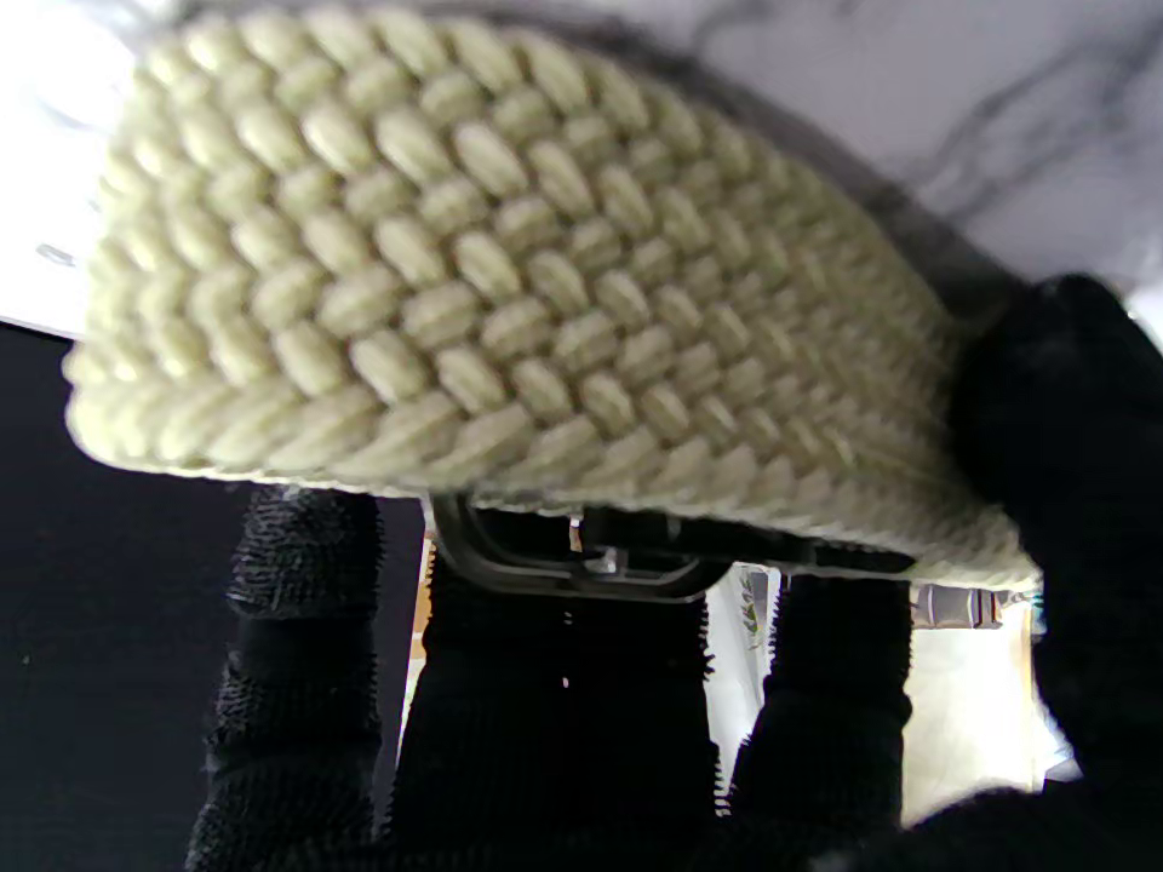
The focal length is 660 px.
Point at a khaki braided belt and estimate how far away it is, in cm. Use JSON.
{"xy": [469, 276], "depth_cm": 5.0}
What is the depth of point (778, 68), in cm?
5.2
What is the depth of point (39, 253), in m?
0.10
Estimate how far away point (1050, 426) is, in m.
0.06
